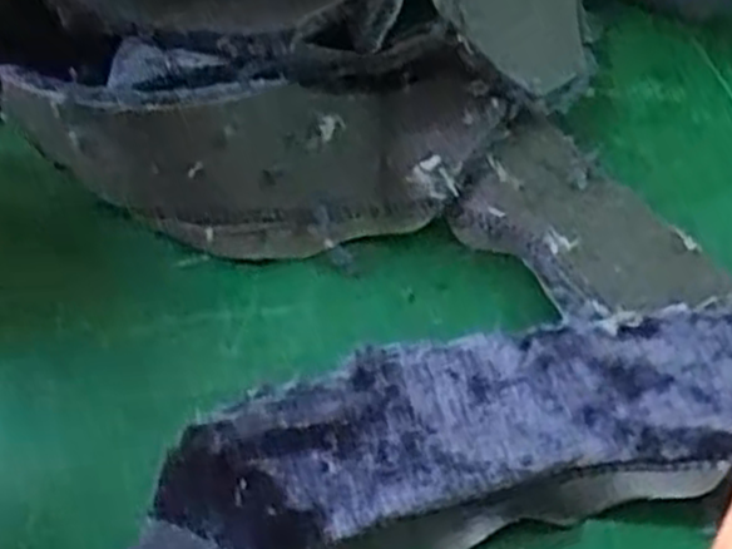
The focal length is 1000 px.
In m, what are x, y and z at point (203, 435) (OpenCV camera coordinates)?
(-0.082, 0.081, 0.504)

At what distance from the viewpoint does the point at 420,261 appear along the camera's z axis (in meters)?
0.569

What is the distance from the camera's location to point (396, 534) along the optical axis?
1.558 ft

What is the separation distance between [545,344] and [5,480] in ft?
0.932

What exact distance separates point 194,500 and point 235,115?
7.96 inches

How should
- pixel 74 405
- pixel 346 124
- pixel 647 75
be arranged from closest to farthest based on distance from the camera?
pixel 74 405
pixel 346 124
pixel 647 75

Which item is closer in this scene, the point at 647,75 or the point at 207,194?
the point at 207,194

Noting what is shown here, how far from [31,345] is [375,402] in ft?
0.639

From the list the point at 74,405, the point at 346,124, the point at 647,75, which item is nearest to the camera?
the point at 74,405

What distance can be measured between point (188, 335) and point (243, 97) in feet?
0.441

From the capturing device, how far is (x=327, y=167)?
57.8 cm

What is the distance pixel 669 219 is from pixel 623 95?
0.098 meters

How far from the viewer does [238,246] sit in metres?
0.567

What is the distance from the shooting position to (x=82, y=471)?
0.504 meters

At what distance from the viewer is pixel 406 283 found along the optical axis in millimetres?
562

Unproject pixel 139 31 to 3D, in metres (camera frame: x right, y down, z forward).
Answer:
(-0.134, -0.143, 0.590)

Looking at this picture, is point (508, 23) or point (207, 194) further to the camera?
point (508, 23)

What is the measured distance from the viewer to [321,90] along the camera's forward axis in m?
0.586

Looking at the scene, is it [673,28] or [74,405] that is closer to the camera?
[74,405]

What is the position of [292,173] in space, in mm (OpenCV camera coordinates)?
(-42, -57, 570)

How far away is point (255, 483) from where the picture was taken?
0.484 meters

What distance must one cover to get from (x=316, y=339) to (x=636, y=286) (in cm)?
17.7

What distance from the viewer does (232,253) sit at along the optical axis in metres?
0.571
